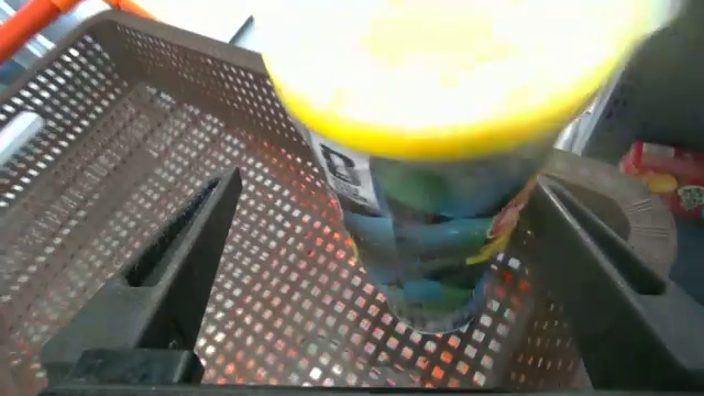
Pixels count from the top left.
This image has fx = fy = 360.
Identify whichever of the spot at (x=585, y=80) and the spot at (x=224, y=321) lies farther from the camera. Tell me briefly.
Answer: the spot at (x=224, y=321)
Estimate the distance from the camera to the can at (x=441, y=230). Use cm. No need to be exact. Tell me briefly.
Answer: Looks like 10 cm.
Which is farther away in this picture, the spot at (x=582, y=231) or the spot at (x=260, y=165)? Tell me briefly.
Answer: The spot at (x=260, y=165), by depth.
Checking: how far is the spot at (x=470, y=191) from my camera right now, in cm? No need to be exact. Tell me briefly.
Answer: Estimated at 8 cm.
